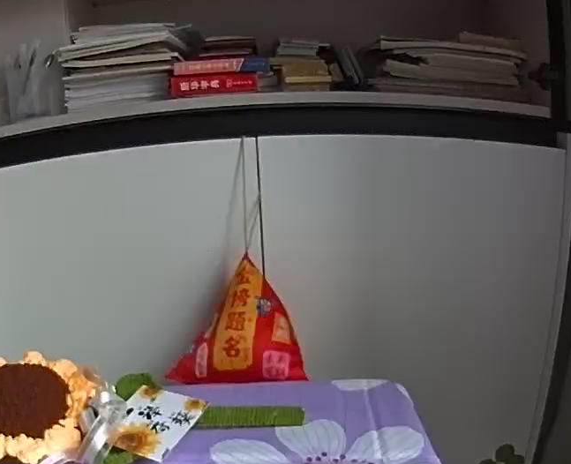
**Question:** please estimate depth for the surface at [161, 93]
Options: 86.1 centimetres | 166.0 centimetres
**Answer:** 86.1 centimetres

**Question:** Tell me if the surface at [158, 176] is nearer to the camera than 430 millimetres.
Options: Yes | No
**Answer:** No

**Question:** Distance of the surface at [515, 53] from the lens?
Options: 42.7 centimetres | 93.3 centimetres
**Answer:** 93.3 centimetres

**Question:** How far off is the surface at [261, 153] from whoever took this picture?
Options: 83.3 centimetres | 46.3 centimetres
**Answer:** 83.3 centimetres

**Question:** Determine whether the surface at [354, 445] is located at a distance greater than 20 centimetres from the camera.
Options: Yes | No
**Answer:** Yes

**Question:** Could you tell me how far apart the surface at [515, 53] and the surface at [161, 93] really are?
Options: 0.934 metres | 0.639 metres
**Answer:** 0.639 metres

